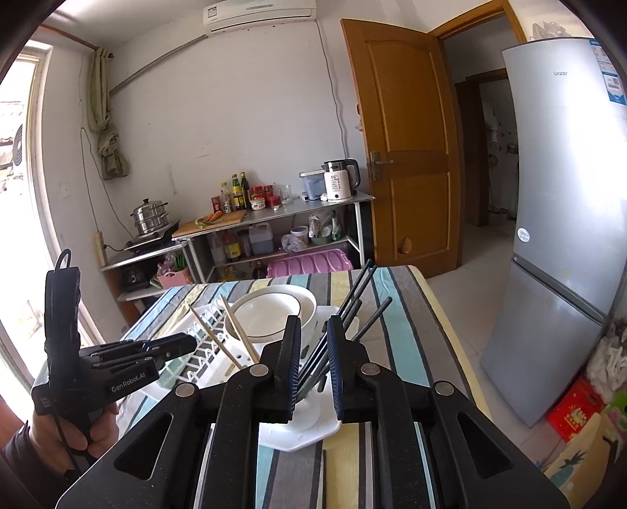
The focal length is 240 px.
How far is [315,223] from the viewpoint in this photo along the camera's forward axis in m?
1.635

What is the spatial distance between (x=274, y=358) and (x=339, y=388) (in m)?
0.030

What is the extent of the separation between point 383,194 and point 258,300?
126.2 cm

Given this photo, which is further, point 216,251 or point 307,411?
point 216,251

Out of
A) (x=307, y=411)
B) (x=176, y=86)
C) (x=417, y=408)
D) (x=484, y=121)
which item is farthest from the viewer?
(x=484, y=121)

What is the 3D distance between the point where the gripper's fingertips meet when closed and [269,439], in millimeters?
216

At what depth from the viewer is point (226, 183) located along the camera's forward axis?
1583 millimetres

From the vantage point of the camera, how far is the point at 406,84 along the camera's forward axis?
3.803ft

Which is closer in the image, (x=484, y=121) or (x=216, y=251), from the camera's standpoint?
(x=216, y=251)

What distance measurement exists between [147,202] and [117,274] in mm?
576

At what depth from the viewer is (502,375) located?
2.436 feet

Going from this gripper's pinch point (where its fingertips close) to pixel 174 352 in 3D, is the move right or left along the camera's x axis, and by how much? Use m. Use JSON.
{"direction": "left", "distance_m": 0.132}

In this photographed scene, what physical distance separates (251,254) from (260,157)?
0.701 m

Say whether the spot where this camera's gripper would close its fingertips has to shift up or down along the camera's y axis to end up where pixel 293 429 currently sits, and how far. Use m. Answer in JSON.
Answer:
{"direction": "down", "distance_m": 0.165}

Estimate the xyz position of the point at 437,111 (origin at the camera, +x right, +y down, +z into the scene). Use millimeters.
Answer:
(870, -1050, 1257)

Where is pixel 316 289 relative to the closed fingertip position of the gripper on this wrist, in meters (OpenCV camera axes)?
(0.009, 0.026, 0.436)

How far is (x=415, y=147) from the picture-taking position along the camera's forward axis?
1347 mm

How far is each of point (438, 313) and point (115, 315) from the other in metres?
1.854

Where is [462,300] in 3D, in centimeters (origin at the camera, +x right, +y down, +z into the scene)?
(106.7, 26.2, 146.0)

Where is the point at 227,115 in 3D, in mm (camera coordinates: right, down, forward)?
(-601, -1058, 1416)

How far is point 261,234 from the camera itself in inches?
64.46

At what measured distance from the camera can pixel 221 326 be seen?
47.9 centimetres

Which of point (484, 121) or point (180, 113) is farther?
point (484, 121)

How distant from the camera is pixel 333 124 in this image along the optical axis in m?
1.552

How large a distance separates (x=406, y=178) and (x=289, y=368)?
1.601 metres

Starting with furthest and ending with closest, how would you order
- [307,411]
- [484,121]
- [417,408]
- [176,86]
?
[484,121] > [176,86] > [307,411] > [417,408]

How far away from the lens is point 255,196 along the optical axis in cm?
157.8
